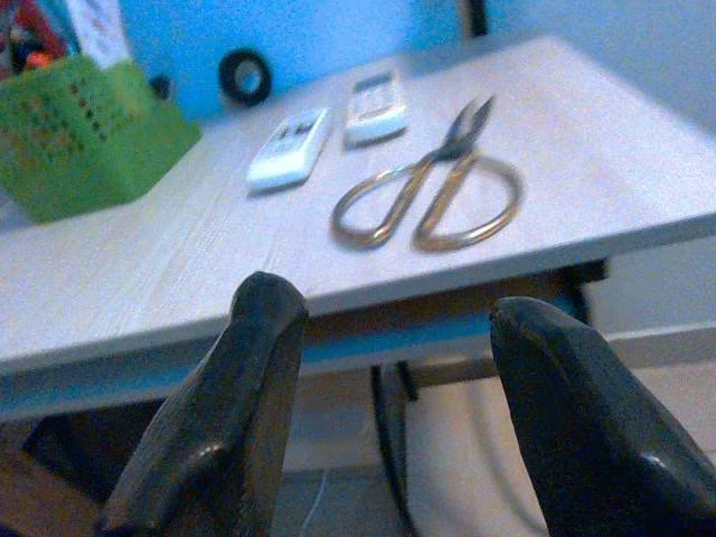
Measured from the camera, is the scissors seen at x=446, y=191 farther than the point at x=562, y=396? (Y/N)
Y

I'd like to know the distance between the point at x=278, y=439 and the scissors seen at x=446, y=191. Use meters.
0.20

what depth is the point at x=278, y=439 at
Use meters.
0.08

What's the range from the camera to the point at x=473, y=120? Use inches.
13

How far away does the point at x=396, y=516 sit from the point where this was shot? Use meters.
0.84

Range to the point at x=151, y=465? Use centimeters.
6

